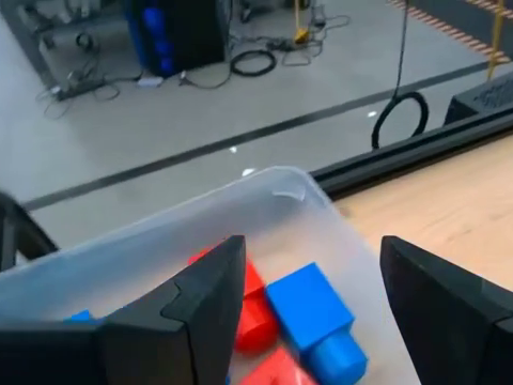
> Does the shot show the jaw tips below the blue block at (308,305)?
no
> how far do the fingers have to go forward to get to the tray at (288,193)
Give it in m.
0.095 metres
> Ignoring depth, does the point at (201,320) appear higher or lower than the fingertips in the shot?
lower
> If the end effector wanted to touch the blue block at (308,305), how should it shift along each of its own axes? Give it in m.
0.004 metres right; 0.054 metres down; 0.046 metres forward
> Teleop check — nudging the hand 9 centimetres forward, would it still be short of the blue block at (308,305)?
no
